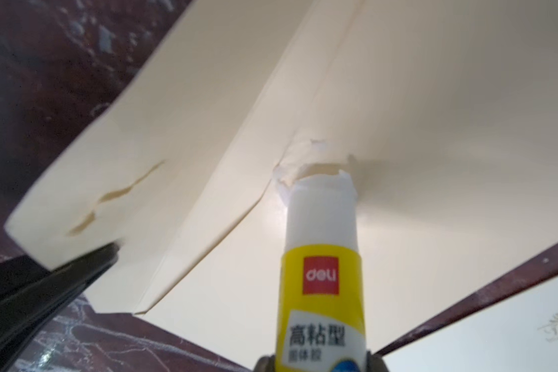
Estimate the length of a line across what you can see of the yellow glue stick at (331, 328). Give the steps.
Physical span ≈ 2.3 cm
Opposite edges: (278, 328), (364, 328)
Span in the image = 364 − 278 = 86 px
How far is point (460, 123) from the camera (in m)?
0.098
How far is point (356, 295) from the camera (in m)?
0.094
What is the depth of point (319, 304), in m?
0.088
